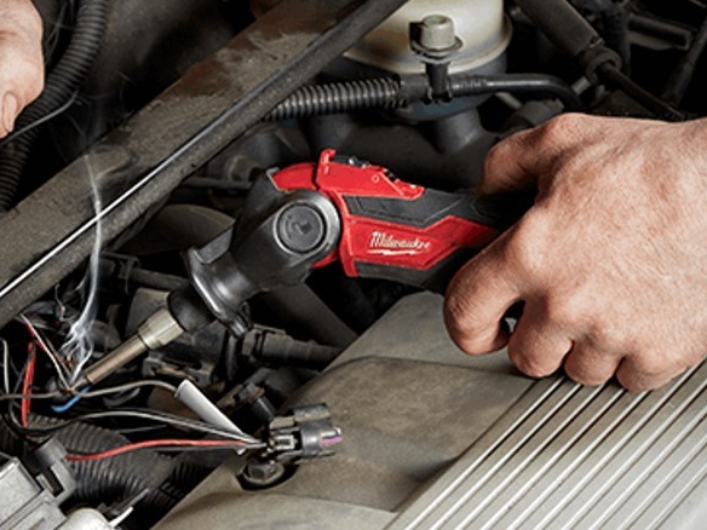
### Quick check: the tool grip at (402,220) wider than 0.051 meters? Write 1 for yes and 0 for no.
0

### Estimate, in the real 3D scene, the distance from the corrugated black hose at (411,93) to the electrical wire at (144,415). Answer in a sentence.
They're about 0.210 meters apart.

### In this picture, how far from the camera is the tool grip at (402,220)? Answer in a sentence.
The tool grip at (402,220) sits about 0.714 meters away.

